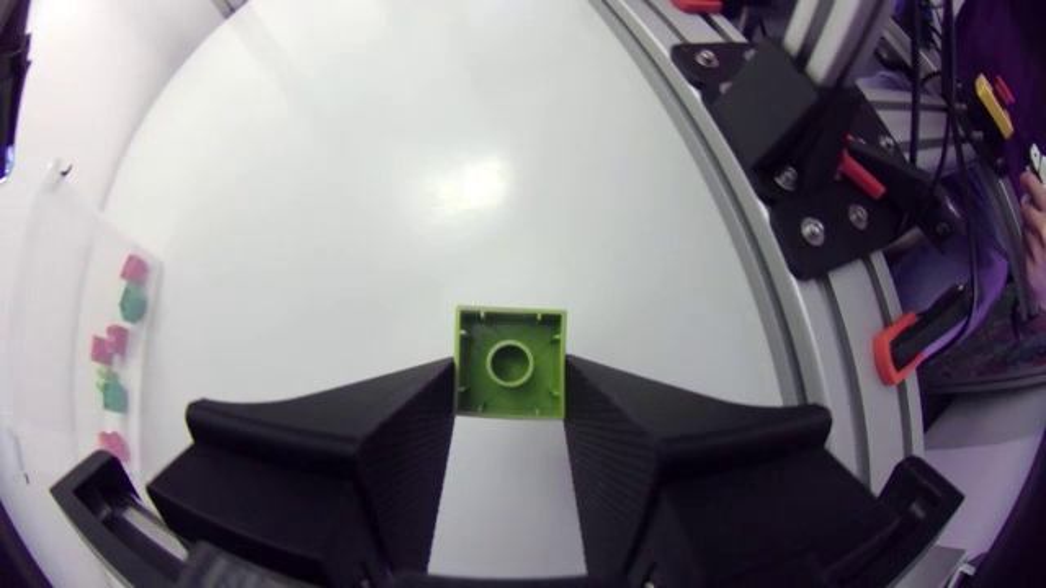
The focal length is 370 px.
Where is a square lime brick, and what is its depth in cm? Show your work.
Position in the image: (510, 340)
Opposite edges: (509, 309), (509, 417)
Apparent size = 417 − 309 = 108 px
Physical size ≈ 3.2 cm
Distance = focal length × physical size ÷ apparent size = 370 × 3.2 ÷ 108 = 11.0 cm
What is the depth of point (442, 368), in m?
0.088
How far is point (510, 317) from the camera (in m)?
0.105
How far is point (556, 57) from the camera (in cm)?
25.2
